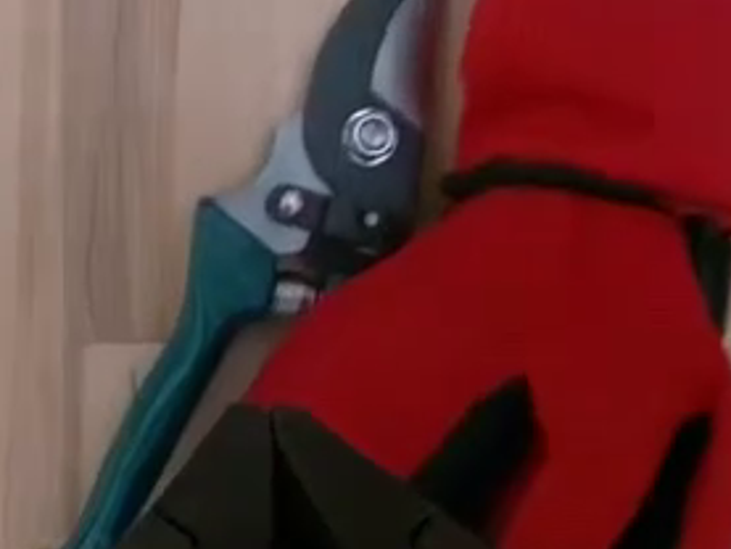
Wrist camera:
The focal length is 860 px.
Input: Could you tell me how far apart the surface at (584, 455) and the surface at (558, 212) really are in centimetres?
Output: ~4.4 centimeters
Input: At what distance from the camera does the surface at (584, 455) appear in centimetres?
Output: ~15.2 centimeters
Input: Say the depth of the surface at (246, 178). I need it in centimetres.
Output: ~19.4 centimeters
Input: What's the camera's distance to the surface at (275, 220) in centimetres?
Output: ~18.8 centimeters
